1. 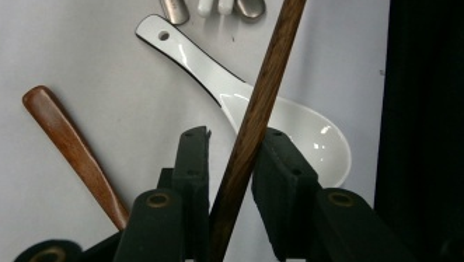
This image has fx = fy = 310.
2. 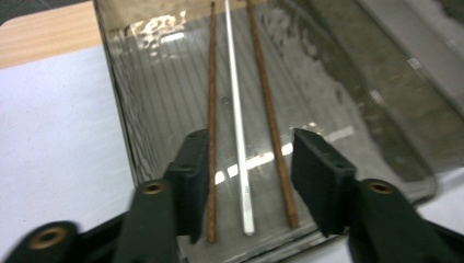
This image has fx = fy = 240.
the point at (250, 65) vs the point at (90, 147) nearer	the point at (90, 147)
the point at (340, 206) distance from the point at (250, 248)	126 millimeters
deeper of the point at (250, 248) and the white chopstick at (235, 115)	the white chopstick at (235, 115)
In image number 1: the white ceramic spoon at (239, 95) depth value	158 millimeters
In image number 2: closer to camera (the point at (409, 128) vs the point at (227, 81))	the point at (409, 128)
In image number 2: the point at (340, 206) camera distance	73 millimeters
